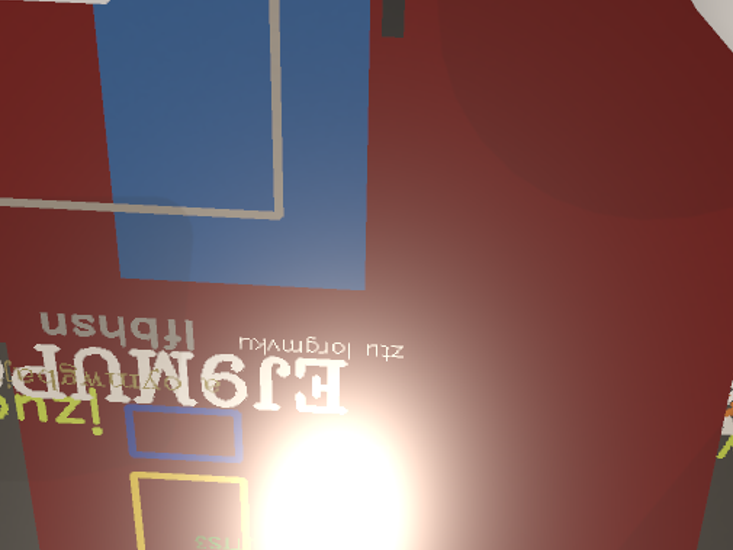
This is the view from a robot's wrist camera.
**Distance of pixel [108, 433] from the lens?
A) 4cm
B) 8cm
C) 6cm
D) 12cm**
D

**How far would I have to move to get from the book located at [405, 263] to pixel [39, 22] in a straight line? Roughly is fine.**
4cm.

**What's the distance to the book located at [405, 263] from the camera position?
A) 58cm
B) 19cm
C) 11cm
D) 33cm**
C

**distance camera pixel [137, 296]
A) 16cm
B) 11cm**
B

